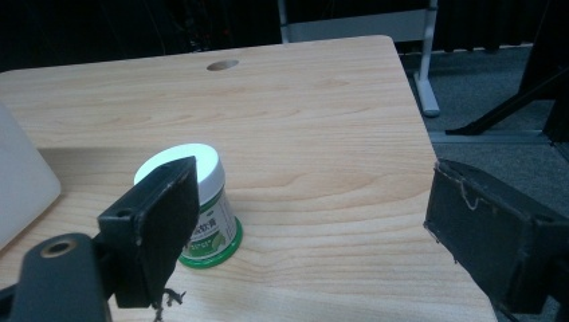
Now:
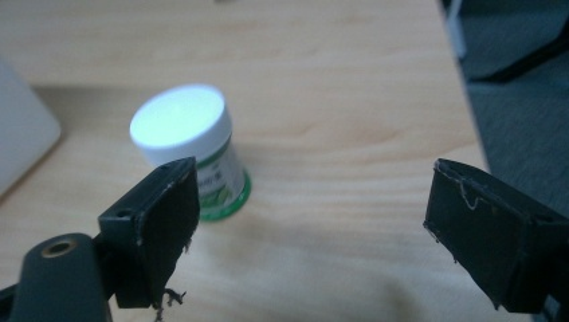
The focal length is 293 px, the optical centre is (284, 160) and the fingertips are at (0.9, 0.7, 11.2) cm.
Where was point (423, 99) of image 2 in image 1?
[395, 149]
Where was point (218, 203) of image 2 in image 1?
[212, 248]
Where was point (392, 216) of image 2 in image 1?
[374, 254]
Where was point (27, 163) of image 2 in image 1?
[26, 219]
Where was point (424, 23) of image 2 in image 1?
[393, 84]
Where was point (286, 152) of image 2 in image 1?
[274, 201]
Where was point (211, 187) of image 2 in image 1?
[205, 233]
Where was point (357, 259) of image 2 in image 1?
[344, 295]
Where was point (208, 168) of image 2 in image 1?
[204, 215]
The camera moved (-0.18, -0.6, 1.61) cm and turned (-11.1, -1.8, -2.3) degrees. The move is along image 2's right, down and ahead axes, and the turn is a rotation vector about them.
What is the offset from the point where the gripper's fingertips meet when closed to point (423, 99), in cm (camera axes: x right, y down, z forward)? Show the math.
In image 1: (395, 149)
Lens distortion: small
With the camera's turn undone = (395, 149) rotated by (11.1, 1.8, 2.3) degrees = (410, 95)
Parallax in x = 410 − 423 = -13 px
Pixels from centre = 410 − 284 = 126 px
Depth = (focal length × move right − pixels from centre × move ahead) ÷ parallax = (293 × (-0.18) − 126 × 1.61) ÷ (-13) = (-52.74 − 202.86) ÷ (-13) = -255.6 ÷ (-13) = 19.7 cm
Right of the camera = (x − centre x) × depth ÷ focal length = (423 − 284) × 19.7 ÷ 293 = 9.3 cm
Down from the camera = (y − centre y) × depth ÷ focal length = (99 − 160) × 19.7 ÷ 293 = -4.1 cm
From the fingertips = (right, down, depth) − fingertips = (9.3, -4.1, 19.7) − (0.9, 0.7, 11.2) = (8.4, -4.8, 8.5) cm
Is that point where the fingertips would close? no
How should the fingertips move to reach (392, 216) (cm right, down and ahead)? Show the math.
In image 1: (374, 254)
Lens distortion: small
With the camera's turn undone = (374, 254) rotated by (11.1, 1.8, 2.3) degrees = (377, 199)
Parallax in y = 199 − 216 = -17 px
Pixels from centre = 199 − 160 = 39 px
Depth = (focal length × move down − pixels from centre × move ahead) ÷ parallax = (293 × (-0.6) − 39 × 1.61) ÷ (-17) = (-175.8 − 62.79) ÷ (-17) = -238.59 ÷ (-17) = 14.0 cm
Right of the camera = (x − centre x) × depth ÷ focal length = (392 − 284) × 14.0 ÷ 293 = 5.2 cm
Down from the camera = (y − centre y) × depth ÷ focal length = (216 − 160) × 14.0 ÷ 293 = 2.7 cm
From the fingertips = (right, down, depth) − fingertips = (5.2, 2.7, 14.0) − (0.9, 0.7, 11.2) = (4.3, 2.0, 2.8) cm
Is that point where the fingertips would close? no
